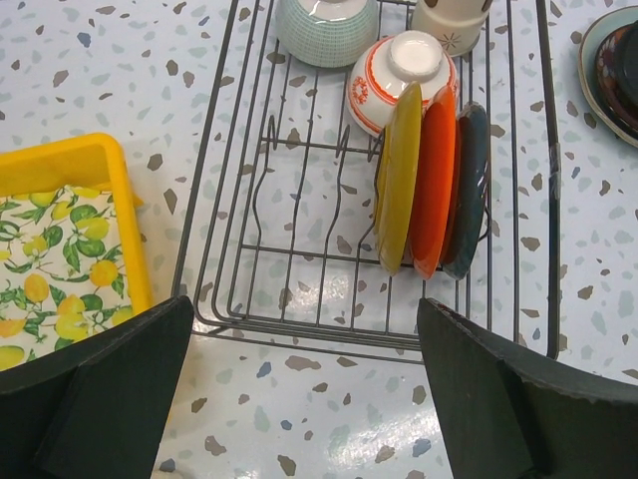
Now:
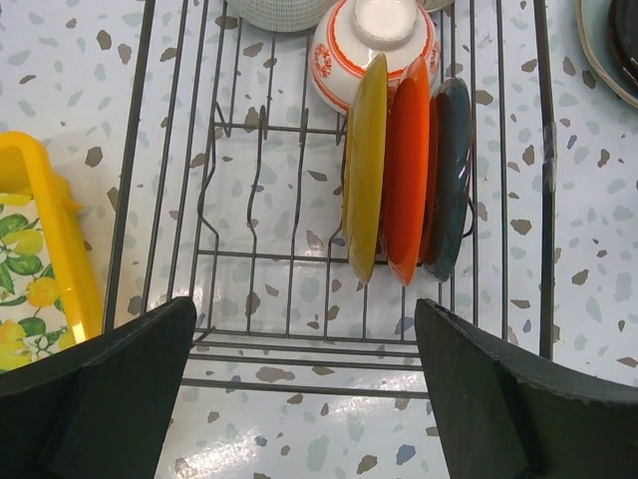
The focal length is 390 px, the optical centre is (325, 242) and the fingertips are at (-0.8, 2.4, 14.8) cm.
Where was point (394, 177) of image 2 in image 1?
[422, 186]
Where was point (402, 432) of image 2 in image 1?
[418, 426]
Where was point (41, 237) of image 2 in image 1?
[107, 224]
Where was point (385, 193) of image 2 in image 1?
[415, 198]
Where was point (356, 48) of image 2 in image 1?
[390, 80]
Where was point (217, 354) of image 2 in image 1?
[251, 340]
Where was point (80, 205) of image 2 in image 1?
[141, 201]
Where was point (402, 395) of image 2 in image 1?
[419, 390]
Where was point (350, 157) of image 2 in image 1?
[385, 168]
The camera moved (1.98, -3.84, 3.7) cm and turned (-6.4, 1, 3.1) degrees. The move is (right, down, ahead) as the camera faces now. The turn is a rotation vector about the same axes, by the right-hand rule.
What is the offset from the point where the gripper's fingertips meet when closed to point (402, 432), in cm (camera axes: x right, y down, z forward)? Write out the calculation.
Match in image 1: (418, 426)
Lens distortion: small
Corrected for the turn = (418, 426) rotated by (6.4, -1, -3.1) degrees = (415, 370)
Disparity in y = 370 - 432 = -62 px
Pixels from centre = 370 - 242 = 128 px
Depth = (focal length · move down - pixels from centre · move ahead) / disparity = (390 · (-3.84) - 128 · 3.7) / (-62) = (-1497.6 - 473.6) / (-62) = -1971.2 / (-62) = 31.8 cm
Right of the camera = (x - centre x) · depth / focal length = (402 - 325) · 31.8 / 390 = 6.3 cm
Down from the camera = (y - centre y) · depth / focal length = (432 - 242) · 31.8 / 390 = 15.5 cm
Offset = (right, down, depth) - fingertips = (6.3, 15.5, 31.8) - (-0.8, 2.4, 14.8) = (7.1, 13.1, 17.0) cm
Would closing now pinch that exact spot? no
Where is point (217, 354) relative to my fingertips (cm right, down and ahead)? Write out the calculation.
Match in image 1: (251, 340)
Lens distortion: small
Corrected for the turn = (251, 340) rotated by (6.4, -1, -3.1) degrees = (250, 299)
Disparity in y = 299 - 354 = -55 px
Pixels from centre = 299 - 242 = 57 px
Depth = (focal length · move down - pixels from centre · move ahead) / disparity = (390 · (-3.84) - 57 · 3.7) / (-55) = (-1497.6 - 210.9) / (-55) = -1708.5 / (-55) = 31.1 cm
Right of the camera = (x - centre x) · depth / focal length = (217 - 325) · 31.1 / 390 = -8.6 cm
Down from the camera = (y - centre y) · depth / focal length = (354 - 242) · 31.1 / 390 = 8.9 cm
Offset = (right, down, depth) - fingertips = (-8.6, 8.9, 31.1) - (-0.8, 2.4, 14.8) = (-7.8, 6.5, 16.3) cm
Would closing now pinch that exact spot? no
